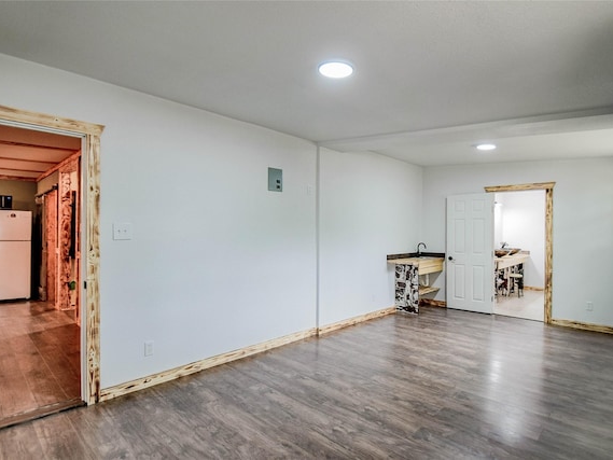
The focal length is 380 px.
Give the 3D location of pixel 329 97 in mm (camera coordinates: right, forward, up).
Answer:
(182, 3097, 1074)

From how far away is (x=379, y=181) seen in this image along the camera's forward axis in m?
5.95

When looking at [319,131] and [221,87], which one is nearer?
[221,87]

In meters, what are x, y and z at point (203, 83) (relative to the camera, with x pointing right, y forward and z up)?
(-0.77, 2.83, 1.09)

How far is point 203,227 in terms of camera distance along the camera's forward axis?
11.7 ft

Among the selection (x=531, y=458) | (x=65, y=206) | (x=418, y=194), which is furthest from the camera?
(x=418, y=194)

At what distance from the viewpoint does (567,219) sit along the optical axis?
5.60m

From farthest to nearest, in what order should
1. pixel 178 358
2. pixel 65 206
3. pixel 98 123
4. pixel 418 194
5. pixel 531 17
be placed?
pixel 418 194
pixel 65 206
pixel 178 358
pixel 98 123
pixel 531 17

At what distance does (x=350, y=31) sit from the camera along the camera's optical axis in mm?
2033

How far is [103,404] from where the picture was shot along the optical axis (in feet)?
9.37

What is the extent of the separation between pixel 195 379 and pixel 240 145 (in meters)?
2.28

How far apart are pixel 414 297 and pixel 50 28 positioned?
5590 mm

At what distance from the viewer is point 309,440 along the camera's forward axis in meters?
2.45

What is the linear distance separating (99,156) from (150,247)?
807 millimetres

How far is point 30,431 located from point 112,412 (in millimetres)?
485

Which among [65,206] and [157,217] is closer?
[157,217]

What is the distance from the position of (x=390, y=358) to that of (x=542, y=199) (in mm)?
6967

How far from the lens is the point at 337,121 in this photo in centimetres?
378

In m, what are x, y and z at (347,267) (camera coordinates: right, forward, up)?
(0.57, 5.32, -0.52)

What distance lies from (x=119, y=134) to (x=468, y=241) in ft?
18.3

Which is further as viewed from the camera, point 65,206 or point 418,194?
point 418,194

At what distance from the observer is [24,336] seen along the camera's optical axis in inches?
181

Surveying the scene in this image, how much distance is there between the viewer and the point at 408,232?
6.75m
